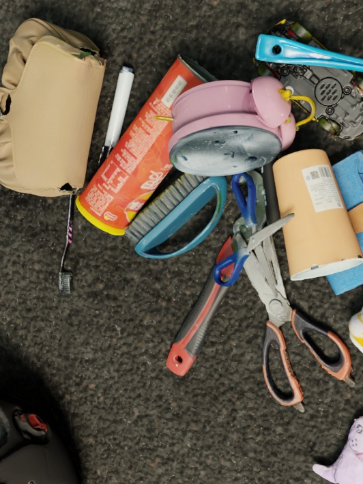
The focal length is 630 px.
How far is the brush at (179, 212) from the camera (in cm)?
73.5
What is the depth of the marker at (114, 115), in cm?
76.8
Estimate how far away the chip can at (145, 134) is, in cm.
72.8
